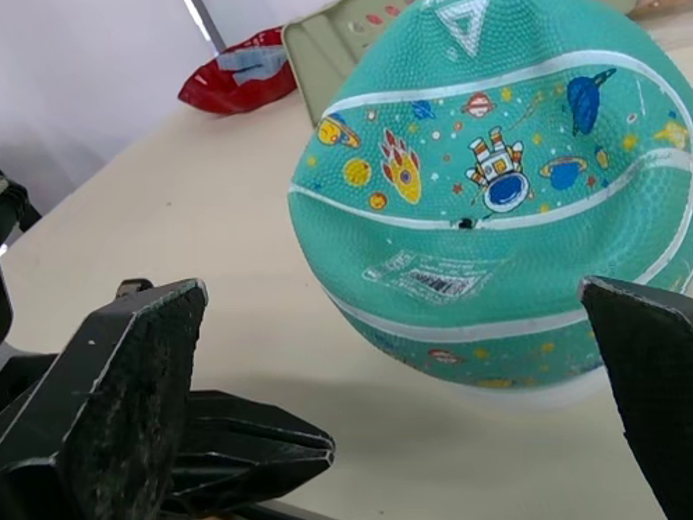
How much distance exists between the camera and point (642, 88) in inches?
6.74

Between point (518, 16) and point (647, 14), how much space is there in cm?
29.4

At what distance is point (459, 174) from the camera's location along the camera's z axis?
240 millimetres

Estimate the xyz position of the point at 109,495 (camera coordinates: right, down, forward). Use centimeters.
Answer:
(-2.8, 2.8, 6.4)

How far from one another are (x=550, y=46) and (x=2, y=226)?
0.191 metres

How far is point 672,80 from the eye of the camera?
7.08 inches

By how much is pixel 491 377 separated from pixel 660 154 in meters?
0.094

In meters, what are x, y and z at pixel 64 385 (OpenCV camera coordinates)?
(-0.033, 0.015, 0.062)

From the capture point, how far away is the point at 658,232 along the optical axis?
0.164 metres

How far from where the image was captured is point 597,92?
17.8 cm

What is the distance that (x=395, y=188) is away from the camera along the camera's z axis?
24.8cm

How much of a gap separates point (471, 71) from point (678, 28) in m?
0.271

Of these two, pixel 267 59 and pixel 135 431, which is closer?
pixel 135 431

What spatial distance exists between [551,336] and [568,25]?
107 millimetres

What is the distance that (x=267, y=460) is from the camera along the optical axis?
0.148 m

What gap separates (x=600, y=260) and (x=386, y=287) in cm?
7.3

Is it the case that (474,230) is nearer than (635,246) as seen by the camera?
No

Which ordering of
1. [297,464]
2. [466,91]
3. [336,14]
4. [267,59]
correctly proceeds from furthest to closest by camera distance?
[267,59] > [336,14] > [466,91] > [297,464]

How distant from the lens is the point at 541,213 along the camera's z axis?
0.679 feet

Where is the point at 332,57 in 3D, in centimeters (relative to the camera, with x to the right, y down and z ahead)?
(-1.2, -17.4, 47.0)

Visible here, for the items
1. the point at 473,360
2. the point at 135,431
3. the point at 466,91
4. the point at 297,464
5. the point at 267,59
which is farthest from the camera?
the point at 267,59

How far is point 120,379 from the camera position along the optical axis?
0.218ft

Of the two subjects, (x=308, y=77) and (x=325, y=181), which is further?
(x=308, y=77)
